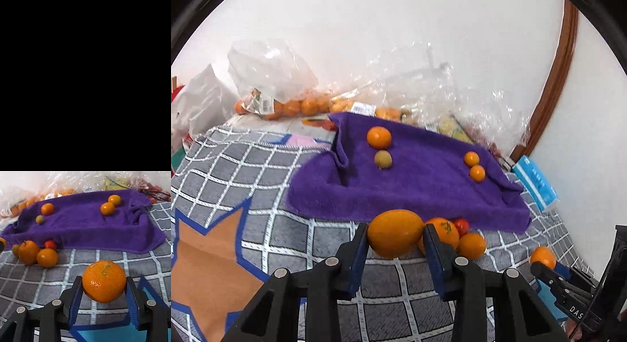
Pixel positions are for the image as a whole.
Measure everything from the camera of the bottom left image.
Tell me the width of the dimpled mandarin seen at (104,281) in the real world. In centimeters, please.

4.0

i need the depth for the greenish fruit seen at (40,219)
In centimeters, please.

28.9

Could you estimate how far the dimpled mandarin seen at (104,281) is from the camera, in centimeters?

10.0

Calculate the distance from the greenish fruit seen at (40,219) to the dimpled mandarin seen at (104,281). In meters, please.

0.274

